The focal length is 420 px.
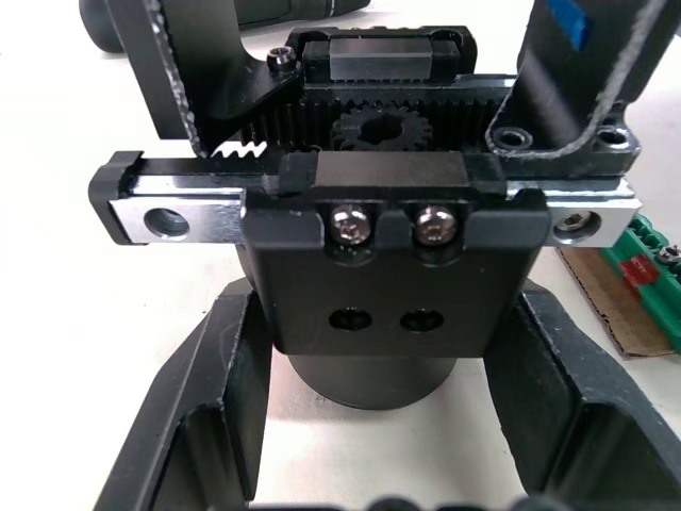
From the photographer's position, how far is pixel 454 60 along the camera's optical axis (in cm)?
7.2

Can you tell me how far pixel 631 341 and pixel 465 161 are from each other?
0.276 feet

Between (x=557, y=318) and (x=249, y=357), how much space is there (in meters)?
0.052

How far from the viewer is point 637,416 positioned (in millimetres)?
54

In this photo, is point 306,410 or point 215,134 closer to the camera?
point 215,134

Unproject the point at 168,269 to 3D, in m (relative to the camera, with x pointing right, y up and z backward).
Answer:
(-0.055, -0.005, -0.133)

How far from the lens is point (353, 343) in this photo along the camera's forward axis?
7.0 centimetres

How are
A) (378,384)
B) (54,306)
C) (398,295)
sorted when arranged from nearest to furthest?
(398,295) < (378,384) < (54,306)

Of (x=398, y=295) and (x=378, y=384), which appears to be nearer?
(x=398, y=295)

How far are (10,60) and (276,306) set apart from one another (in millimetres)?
322

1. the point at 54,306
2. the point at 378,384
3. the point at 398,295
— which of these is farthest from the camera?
the point at 54,306

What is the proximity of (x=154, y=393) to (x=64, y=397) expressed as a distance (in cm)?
6.6

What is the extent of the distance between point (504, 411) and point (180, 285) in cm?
9.7

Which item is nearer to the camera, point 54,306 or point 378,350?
point 378,350

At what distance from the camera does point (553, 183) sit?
61mm

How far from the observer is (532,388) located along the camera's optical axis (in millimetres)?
67

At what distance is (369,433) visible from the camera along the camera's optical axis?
9.7 cm

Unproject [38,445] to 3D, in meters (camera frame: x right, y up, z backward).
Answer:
(-0.072, -0.045, -0.098)

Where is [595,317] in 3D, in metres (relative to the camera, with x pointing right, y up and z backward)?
(0.070, -0.018, -0.113)

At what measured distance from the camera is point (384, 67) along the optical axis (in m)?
0.073

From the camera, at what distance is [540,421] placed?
2.55 inches

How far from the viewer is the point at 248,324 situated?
0.072 m

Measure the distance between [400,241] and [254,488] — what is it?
48 millimetres
